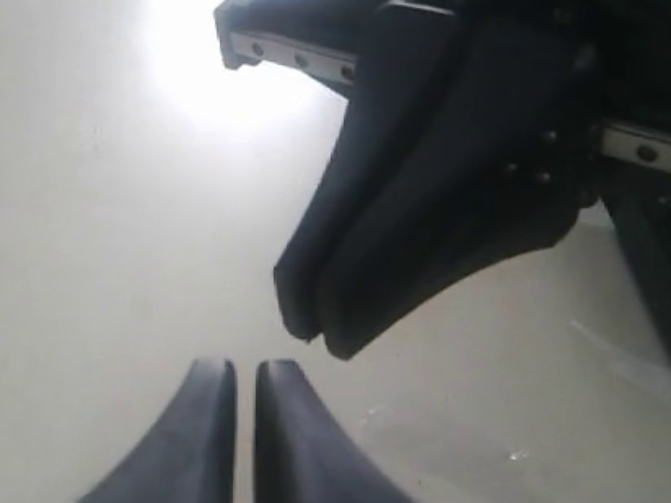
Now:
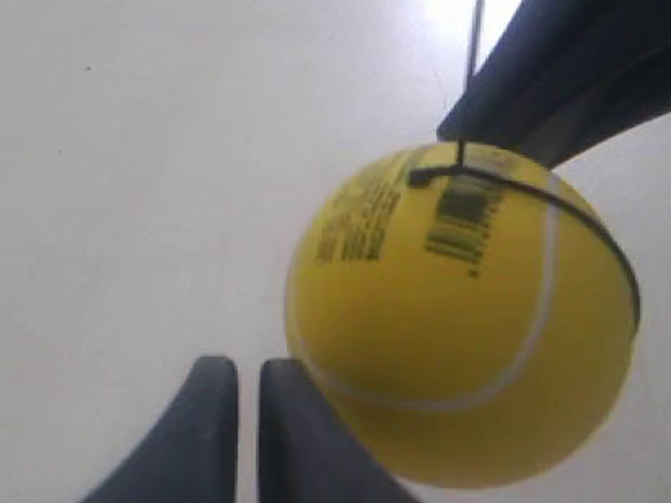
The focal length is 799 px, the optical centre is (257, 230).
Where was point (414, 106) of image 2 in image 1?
[62, 140]
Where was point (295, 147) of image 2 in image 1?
out of view
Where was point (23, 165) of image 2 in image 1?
out of view
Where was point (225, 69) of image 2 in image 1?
out of view
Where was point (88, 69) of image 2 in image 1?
out of view
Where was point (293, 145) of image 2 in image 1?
out of view
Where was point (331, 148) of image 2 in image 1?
out of view
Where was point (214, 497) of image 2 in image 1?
on the gripper
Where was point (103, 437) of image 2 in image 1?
out of view
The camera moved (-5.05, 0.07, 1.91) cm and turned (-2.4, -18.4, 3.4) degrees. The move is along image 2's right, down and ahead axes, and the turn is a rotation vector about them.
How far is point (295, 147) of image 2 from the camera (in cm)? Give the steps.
In image 1: out of view, so can't triangulate
Estimated depth ≈ 42.1 cm
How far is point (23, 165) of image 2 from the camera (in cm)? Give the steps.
In image 1: out of view, so can't triangulate
Estimated depth ≈ 43.8 cm
